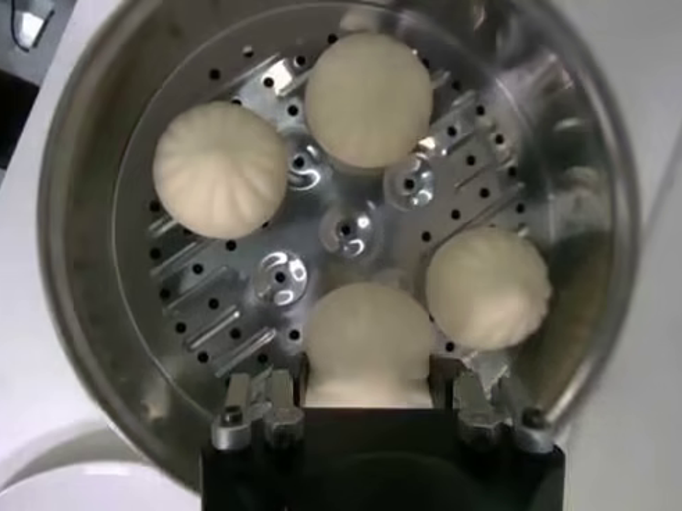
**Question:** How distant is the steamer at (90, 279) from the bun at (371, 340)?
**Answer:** 15.0 cm

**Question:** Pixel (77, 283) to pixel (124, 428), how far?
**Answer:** 7.4 cm

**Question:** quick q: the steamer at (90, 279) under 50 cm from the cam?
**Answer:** yep

